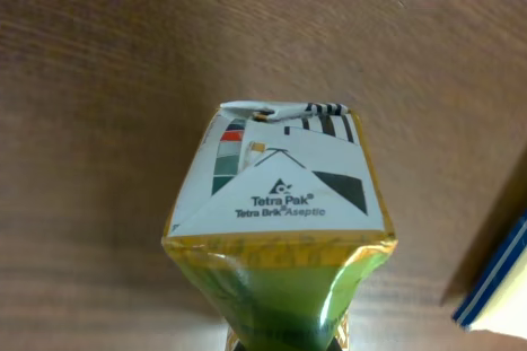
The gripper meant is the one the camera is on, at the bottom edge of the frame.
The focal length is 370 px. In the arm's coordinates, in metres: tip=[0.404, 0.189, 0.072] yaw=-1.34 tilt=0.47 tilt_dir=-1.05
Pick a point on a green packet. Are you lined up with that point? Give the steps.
Green packet: pixel (279, 237)
Where the gripper would land: (208, 232)
Error right in the image ≈ -0.012 m, after correcting for the viewing angle (in raw pixels, the point is right of the landing spot)
Error up in the image ≈ 0.039 m
Image right, in the arm's axes = (cos(yaw), sin(yaw)) = (cos(-1.34), sin(-1.34)) = (0.229, -0.973)
Image up, in the arm's axes = (-sin(yaw), cos(yaw)) = (0.973, 0.229)
Move = error right × image right + error up × image up = -0.012 × (0.229, -0.973) + 0.039 × (0.973, 0.229) = (0.035, 0.021) m
New position = tip + move = (0.404, 0.189) + (0.035, 0.021) = (0.439, 0.210) m
Distance to move = √(0.035² + 0.021²) = 0.041 m
Lined up (within 0.02 m)? 0.041 ≥ 0.02, so no
